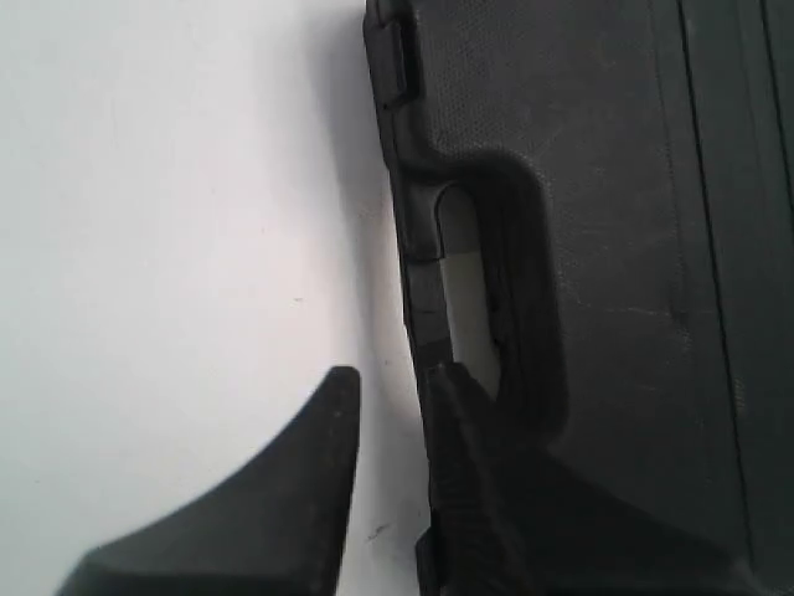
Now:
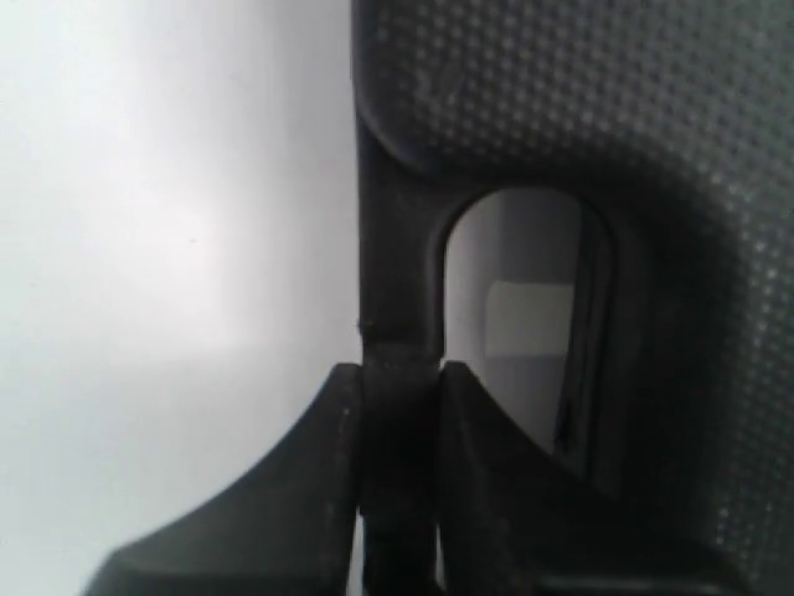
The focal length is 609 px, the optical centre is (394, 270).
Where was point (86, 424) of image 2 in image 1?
out of view
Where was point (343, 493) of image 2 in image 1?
on the gripper
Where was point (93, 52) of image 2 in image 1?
out of view
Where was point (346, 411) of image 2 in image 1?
on the gripper
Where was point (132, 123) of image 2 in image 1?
out of view
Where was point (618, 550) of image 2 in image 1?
on the gripper
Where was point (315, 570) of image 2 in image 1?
on the gripper
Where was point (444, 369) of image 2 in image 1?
on the gripper
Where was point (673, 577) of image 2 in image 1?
on the gripper
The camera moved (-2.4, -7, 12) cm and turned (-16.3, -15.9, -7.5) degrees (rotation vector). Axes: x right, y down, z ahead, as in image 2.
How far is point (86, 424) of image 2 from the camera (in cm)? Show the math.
Same point in image 1: out of view, so can't triangulate
Depth by eye ~ 15.8 cm
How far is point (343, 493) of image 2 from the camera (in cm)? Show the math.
Same point in image 1: it moves with the camera, so can't triangulate
Depth by eye ~ 7.5 cm
